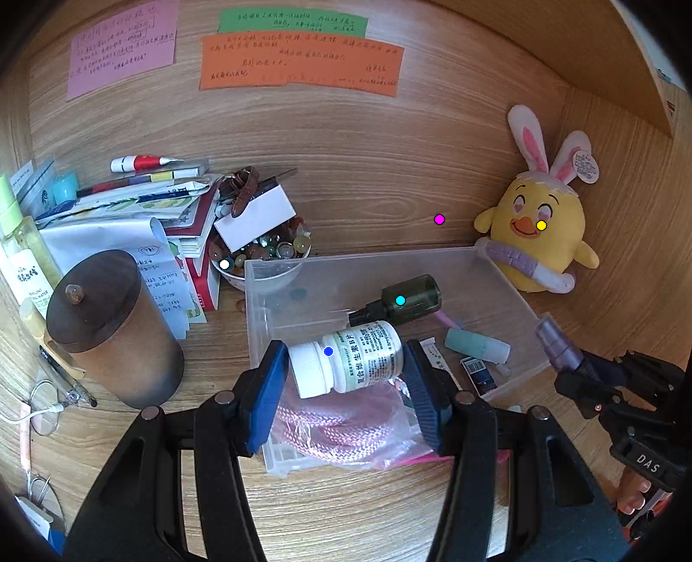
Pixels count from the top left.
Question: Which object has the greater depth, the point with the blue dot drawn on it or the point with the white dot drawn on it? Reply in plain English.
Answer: Comparing how far the point with the blue dot drawn on it and the point with the white dot drawn on it are from the camera, the farther is the point with the white dot drawn on it.

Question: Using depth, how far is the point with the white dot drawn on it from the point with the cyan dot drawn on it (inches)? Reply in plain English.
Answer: The point with the white dot drawn on it and the point with the cyan dot drawn on it are 6.9 inches apart.

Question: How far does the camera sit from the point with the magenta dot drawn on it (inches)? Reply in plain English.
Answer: Along the camera's viewing axis, the point with the magenta dot drawn on it is 15.3 inches out.

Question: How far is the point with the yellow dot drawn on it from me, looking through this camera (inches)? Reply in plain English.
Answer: The estimated depth of the point with the yellow dot drawn on it from the camera is 11.0 inches.

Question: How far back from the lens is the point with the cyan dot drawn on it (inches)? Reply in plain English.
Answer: The camera sees the point with the cyan dot drawn on it at a depth of 10.1 inches.

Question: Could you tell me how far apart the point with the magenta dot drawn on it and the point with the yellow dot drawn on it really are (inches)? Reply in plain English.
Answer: The vector from the point with the magenta dot drawn on it to the point with the yellow dot drawn on it has a length of 6.3 inches.

